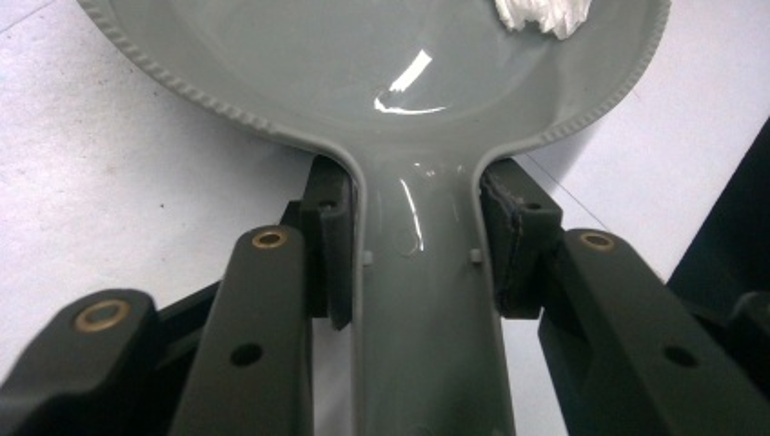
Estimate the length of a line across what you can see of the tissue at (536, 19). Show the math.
Real span ≈ 2.8 cm
Edges: (502, 19), (585, 19)
Span in pixels = 585 - 502 = 83 px
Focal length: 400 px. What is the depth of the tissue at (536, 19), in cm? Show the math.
Distance = focal length × real span / span in pixels = 400 × 2.8 / 83 = 13.5 cm
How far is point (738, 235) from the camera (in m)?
0.141
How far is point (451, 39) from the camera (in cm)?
12.6
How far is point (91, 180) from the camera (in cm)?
10.5
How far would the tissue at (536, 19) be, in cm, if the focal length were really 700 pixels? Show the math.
Distance = focal length × real span / span in pixels = 700 × 2.8 / 83 = 23.6 cm
